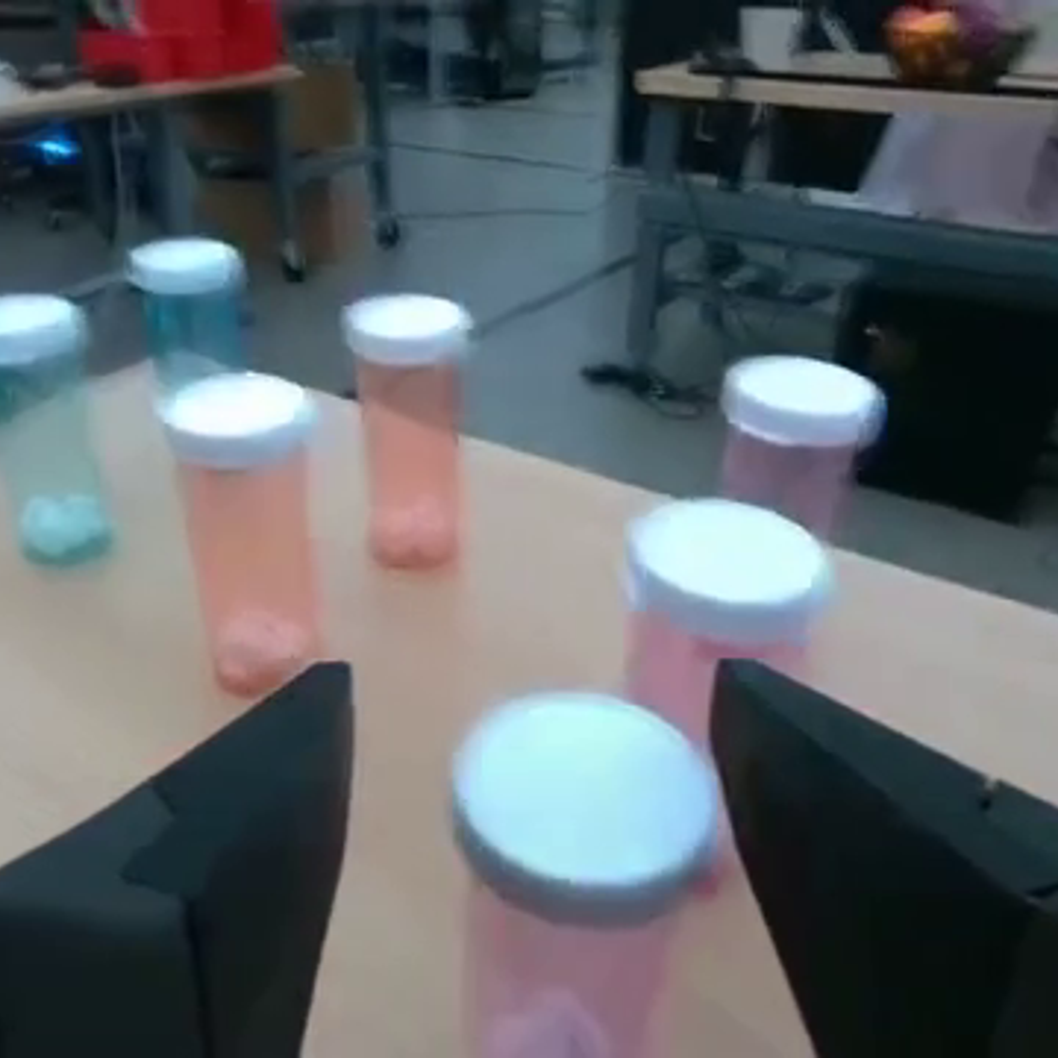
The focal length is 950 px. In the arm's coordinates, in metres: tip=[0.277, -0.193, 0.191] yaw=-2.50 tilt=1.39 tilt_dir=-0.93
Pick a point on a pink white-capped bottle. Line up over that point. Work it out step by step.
Pink white-capped bottle: at (589, 862)
Going straight down, the gripper lands at: (520, 1003)
Gap right in the image ≈ 0.004 m
Gap up in the image ≈ -0.022 m (as if seen from straight overhead; perspective puts the point's pixel above the landing spot)
Image right, in the arm's axes = (cos(yaw), sin(yaw)) = (cos(-2.50), sin(-2.50)) = (-0.801, -0.598)
Image up, in the arm's axes = (-sin(yaw), cos(yaw)) = (0.598, -0.801)
Move = gap right × image right + gap up × image up = 0.004 × (-0.801, -0.598) + (-0.022) × (0.598, -0.801) = (-0.016, 0.015) m
Target = tip + move = (0.277, -0.193) + (-0.016, 0.015) = (0.261, -0.178) m
Distance to move = √((-0.016)² + 0.015²) = 0.022 m
Lined up already (within 0.02 m)? 0.022 ≥ 0.02, so no
